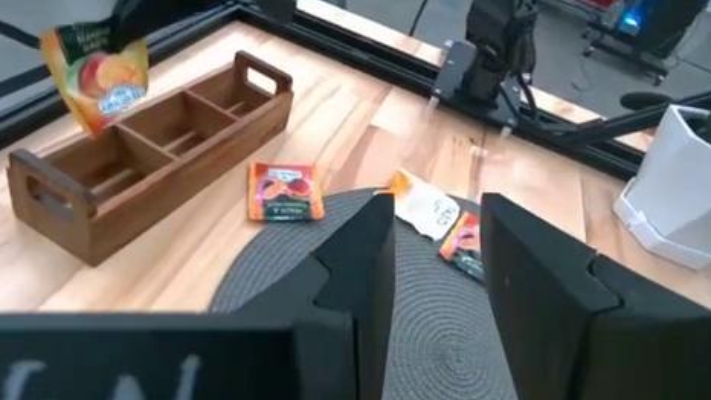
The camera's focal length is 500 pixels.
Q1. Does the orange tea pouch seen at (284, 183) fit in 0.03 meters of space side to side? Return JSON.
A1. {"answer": false}

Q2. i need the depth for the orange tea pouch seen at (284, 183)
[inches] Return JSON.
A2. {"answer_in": 18.4}

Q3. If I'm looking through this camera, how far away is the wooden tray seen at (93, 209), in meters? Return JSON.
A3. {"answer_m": 0.323}

